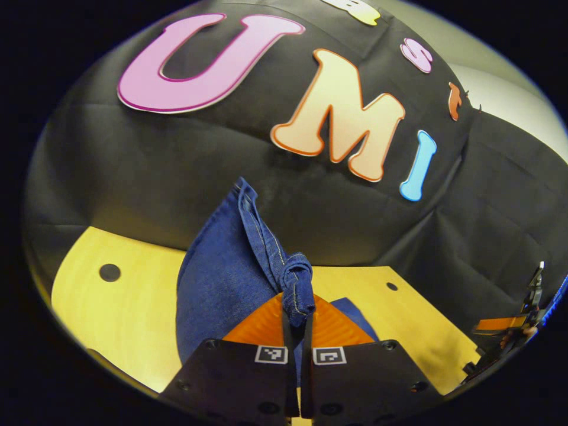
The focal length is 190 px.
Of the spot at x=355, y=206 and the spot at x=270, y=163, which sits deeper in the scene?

The spot at x=355, y=206

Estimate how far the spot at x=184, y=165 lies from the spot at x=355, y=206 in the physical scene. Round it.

44 centimeters

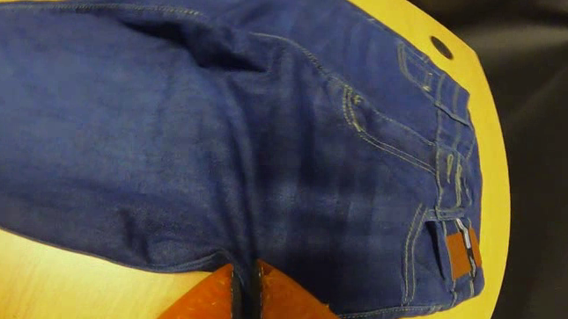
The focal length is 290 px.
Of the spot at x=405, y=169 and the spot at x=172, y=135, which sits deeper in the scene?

The spot at x=405, y=169

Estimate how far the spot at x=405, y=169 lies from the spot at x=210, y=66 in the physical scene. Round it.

18 centimeters

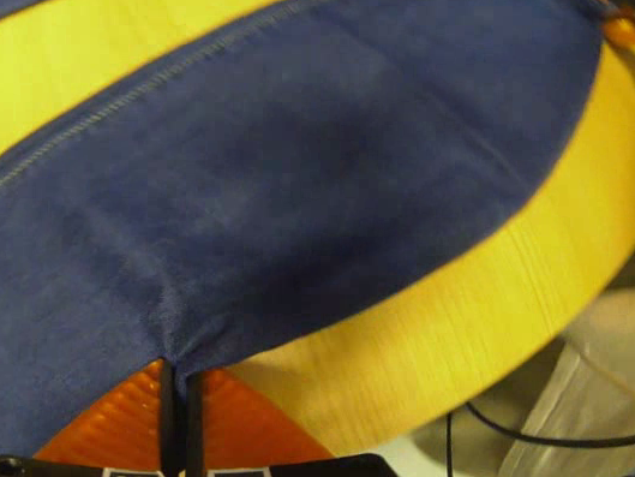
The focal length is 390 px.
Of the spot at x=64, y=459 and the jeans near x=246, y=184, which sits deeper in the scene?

The jeans near x=246, y=184

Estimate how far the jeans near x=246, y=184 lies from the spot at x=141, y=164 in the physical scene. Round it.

4 centimeters

